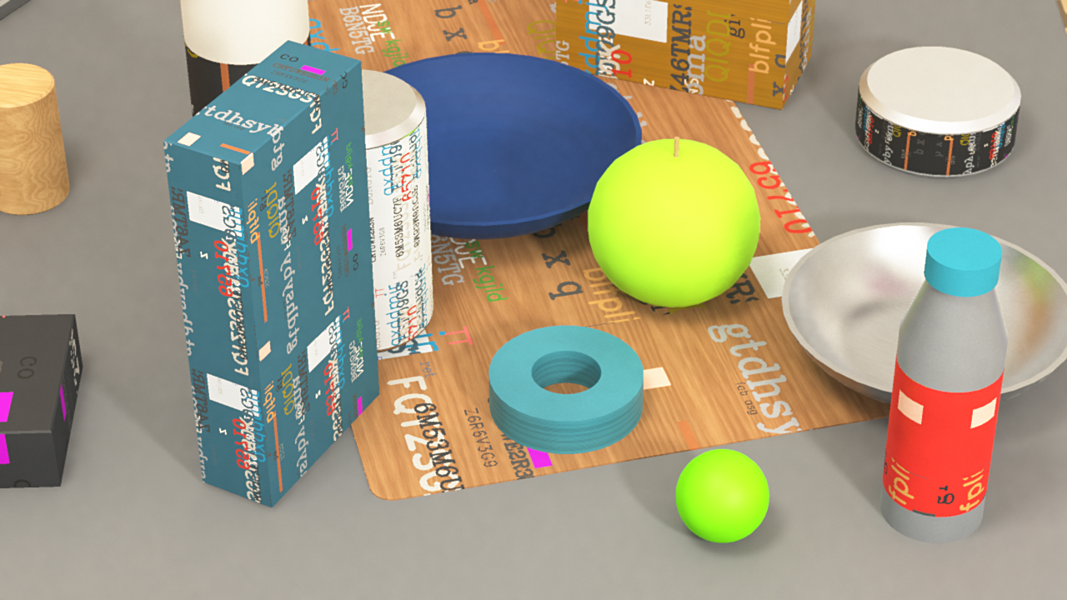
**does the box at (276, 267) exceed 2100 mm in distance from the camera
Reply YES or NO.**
NO

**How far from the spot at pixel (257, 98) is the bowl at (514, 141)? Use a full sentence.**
Between the bowl at (514, 141) and the spot at pixel (257, 98), the distance is 316 mm.

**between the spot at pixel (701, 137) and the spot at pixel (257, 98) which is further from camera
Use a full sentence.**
Of the spot at pixel (701, 137) and the spot at pixel (257, 98), the more remote from the camera is the spot at pixel (701, 137).

